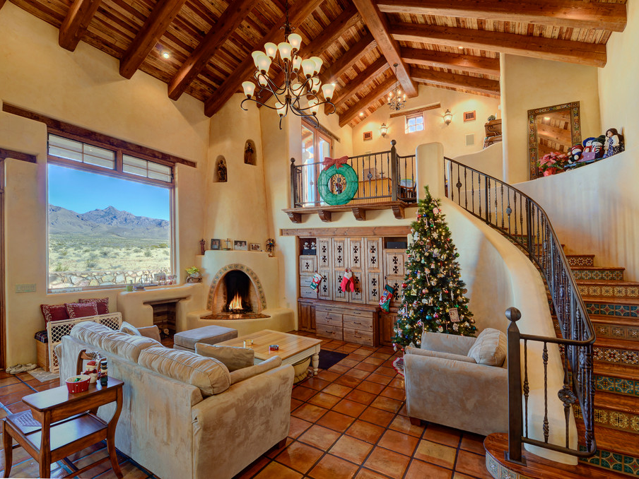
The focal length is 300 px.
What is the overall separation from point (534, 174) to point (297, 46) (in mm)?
4865

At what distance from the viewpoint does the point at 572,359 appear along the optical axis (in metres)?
2.49

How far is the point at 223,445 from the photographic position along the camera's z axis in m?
2.18

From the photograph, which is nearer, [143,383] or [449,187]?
[143,383]

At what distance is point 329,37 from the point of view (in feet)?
21.0

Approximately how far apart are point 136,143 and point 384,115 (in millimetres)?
7051

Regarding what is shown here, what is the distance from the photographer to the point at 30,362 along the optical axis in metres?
4.50

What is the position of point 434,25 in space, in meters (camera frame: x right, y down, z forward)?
(2.21, -4.11, 5.77)

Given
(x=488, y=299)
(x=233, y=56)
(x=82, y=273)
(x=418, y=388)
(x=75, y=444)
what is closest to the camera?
(x=75, y=444)

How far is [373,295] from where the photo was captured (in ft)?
19.6

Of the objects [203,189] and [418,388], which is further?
[203,189]

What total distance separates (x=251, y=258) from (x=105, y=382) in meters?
4.25

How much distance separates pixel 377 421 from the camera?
3188 mm

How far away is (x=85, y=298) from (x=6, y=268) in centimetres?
106

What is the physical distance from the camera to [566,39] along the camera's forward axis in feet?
15.6

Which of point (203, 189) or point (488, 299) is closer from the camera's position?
point (488, 299)

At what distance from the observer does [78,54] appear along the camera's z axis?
5099 millimetres

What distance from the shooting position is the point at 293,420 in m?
3.24

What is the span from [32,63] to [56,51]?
17.7 inches

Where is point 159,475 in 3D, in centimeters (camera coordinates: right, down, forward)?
(-120, 177, 231)

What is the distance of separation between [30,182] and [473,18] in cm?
705

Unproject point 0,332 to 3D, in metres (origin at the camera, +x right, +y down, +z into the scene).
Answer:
(-4.46, 1.30, 4.36)

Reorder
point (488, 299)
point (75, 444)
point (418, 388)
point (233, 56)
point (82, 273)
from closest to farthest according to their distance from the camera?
1. point (75, 444)
2. point (418, 388)
3. point (488, 299)
4. point (82, 273)
5. point (233, 56)
